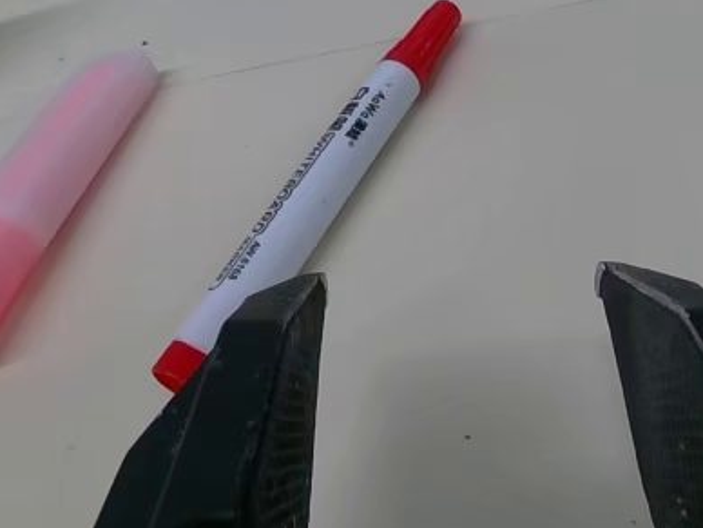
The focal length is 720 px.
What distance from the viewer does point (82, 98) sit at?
0.233 meters

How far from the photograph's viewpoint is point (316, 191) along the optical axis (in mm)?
173

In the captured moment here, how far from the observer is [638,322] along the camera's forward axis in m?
0.087

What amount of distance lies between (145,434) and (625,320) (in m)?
0.061

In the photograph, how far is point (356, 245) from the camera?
0.177 m

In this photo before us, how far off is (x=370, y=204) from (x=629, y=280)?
100 millimetres

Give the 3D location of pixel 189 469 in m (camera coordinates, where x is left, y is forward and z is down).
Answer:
(0.014, 0.065, 0.018)

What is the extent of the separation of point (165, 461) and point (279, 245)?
100 millimetres

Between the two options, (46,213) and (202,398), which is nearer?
(202,398)

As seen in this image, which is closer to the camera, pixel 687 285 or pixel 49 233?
pixel 687 285

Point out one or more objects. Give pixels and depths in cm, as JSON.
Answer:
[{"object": "chunky pale pink highlighter", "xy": [9, 211], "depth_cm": 20.2}, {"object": "slim white red-capped marker", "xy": [312, 193], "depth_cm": 17.2}]

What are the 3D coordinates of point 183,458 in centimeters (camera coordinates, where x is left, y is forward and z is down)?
(1.5, 6.6, 1.7)

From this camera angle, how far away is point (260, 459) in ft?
0.217

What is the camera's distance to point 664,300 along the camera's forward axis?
8.0 centimetres

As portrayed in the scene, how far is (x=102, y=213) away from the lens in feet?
0.726

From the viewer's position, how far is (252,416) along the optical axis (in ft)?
0.224

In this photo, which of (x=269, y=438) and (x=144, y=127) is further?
(x=144, y=127)
